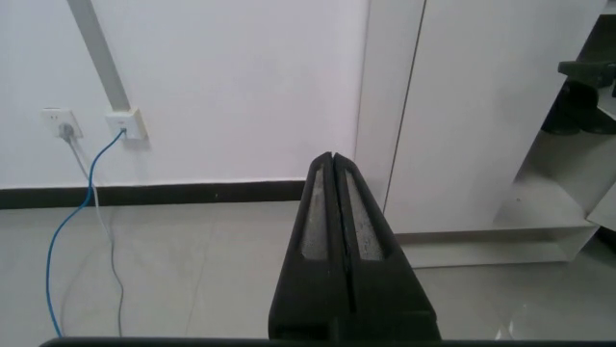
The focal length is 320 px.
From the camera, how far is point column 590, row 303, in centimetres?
66.9 centimetres
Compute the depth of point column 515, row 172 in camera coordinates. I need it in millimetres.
558 millimetres
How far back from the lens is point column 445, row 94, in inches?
17.8 inches
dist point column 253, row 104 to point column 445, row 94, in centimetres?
41.1 centimetres
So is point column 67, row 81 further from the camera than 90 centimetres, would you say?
no
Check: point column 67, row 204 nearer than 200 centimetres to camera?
yes
